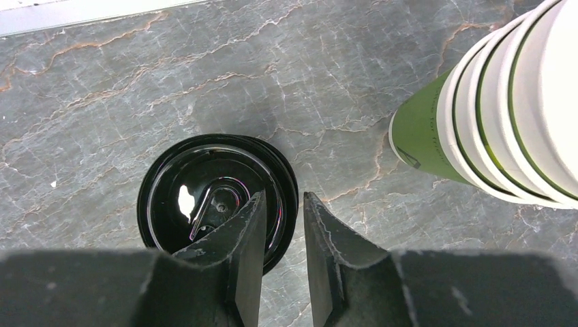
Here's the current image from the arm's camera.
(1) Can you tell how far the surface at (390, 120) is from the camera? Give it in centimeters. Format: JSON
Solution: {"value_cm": 24.8}
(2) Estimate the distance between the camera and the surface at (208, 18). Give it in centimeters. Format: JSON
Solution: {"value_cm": 24.4}
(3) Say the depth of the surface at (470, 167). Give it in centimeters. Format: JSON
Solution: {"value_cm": 14.2}
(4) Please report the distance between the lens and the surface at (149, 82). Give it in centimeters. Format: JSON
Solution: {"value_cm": 24.3}
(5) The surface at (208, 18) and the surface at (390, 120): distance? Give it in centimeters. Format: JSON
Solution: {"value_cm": 17.5}
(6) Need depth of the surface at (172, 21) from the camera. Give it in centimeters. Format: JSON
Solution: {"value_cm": 24.3}
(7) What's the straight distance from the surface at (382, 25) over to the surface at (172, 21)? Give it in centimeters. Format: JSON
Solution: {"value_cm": 17.6}
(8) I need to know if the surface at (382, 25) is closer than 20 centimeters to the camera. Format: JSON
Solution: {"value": false}
